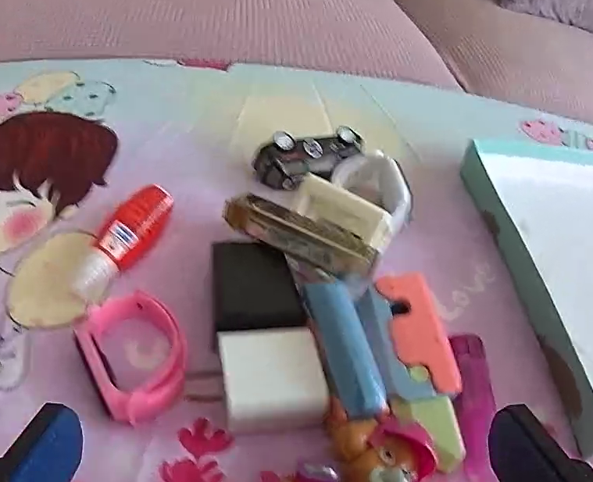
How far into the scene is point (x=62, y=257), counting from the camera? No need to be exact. 25 centimetres
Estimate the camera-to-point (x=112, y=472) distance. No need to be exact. 17 centimetres
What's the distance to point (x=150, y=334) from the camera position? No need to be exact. 23 centimetres
